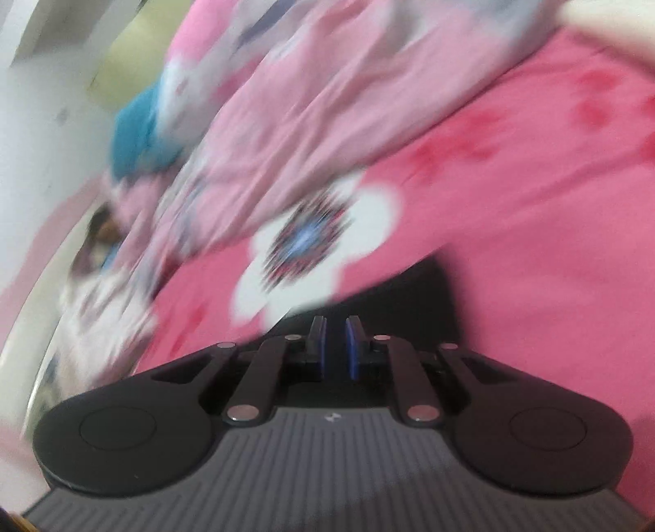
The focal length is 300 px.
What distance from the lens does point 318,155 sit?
37.5cm

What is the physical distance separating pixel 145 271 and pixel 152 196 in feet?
0.923

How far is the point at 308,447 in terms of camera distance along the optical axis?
4.4 cm

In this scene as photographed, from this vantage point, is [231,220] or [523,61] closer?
[523,61]

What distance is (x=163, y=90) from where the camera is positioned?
632 mm

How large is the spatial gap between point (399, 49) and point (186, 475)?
42.8cm

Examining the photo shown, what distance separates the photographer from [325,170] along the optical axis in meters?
0.376

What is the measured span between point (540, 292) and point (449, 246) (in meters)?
0.079

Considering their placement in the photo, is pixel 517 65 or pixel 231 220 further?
pixel 231 220

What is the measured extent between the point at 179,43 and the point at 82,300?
0.675 metres

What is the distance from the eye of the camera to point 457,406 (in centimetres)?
6.2

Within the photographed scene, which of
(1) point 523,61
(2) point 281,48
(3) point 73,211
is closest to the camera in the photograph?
(1) point 523,61

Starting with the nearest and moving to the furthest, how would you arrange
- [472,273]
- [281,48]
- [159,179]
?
[472,273], [281,48], [159,179]

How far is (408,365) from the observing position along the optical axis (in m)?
0.078

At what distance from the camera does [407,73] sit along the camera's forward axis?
320 mm

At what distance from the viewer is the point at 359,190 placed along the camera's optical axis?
1.113 feet

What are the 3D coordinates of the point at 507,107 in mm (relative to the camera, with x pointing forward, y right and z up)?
(249, 176, 146)

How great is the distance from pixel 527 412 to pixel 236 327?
0.344 meters

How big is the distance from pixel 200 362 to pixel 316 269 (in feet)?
0.754

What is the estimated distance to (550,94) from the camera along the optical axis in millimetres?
216

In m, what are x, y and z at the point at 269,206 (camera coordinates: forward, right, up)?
(0.429, -0.091, 0.064)

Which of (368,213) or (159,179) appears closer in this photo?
(368,213)

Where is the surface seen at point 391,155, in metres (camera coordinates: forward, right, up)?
(0.338, 0.067, 0.110)
